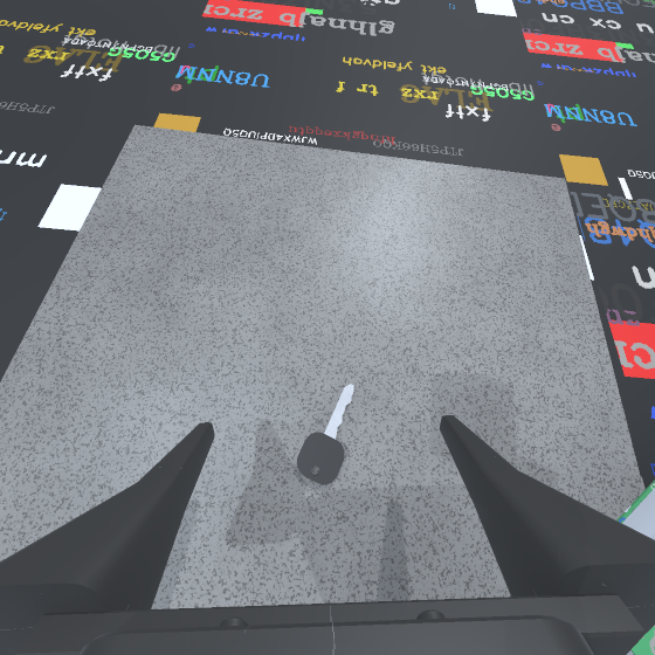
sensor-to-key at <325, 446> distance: 0.134 metres
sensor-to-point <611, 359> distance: 0.161 metres
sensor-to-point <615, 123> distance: 0.236 metres
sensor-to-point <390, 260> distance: 0.176 metres
